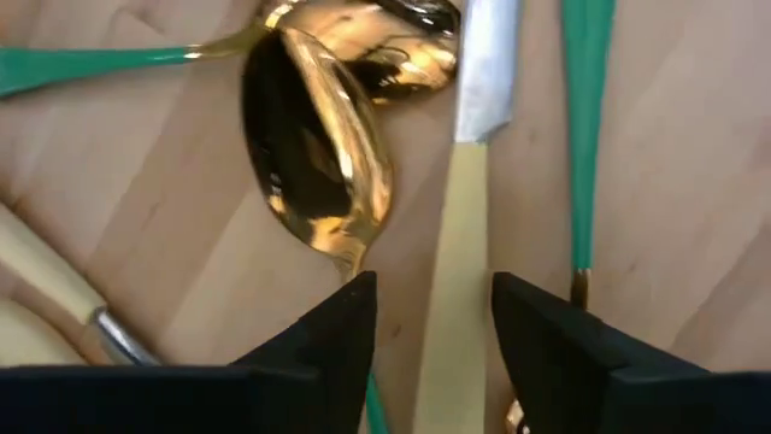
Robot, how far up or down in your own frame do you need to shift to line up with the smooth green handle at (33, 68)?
0.060 m up.
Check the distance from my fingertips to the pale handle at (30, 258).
0.152 m.
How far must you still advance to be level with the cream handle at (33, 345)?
0.020 m.
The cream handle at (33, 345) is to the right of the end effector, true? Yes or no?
No.
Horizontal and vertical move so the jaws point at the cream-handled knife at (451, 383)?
0.008 m right / 0.026 m down.
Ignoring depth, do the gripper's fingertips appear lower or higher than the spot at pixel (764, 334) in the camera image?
Higher.
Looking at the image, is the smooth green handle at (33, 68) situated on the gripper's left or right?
Left.
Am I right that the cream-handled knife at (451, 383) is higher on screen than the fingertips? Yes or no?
No.
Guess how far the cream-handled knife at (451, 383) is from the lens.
0.110 m.
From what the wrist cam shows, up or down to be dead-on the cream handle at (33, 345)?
Down.
